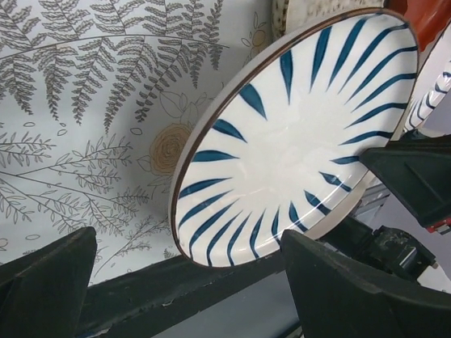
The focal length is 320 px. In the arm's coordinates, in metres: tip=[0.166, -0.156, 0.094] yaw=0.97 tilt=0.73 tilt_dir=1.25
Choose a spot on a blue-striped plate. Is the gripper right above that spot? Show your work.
Blue-striped plate: pixel (267, 163)
Going straight down, the gripper lands at: (105, 163)
Error right in the image: about 0.096 m
Error up in the image: about -0.014 m
Image right, in the arm's axes = (cos(yaw), sin(yaw)) = (cos(0.97), sin(0.97)) = (0.565, 0.825)
Image up, in the arm's axes = (-sin(yaw), cos(yaw)) = (-0.825, 0.565)
Move = error right * image right + error up * image up = 0.096 * (0.565, 0.825) + (-0.014) * (-0.825, 0.565) = (0.066, 0.071) m
Target = tip + move = (0.166, -0.156) + (0.066, 0.071) = (0.232, -0.085) m
Length of the move = sqrt(0.066^2 + 0.071^2) = 0.097 m
Lined up (within 0.02 m)? 0.097 >= 0.02, so no
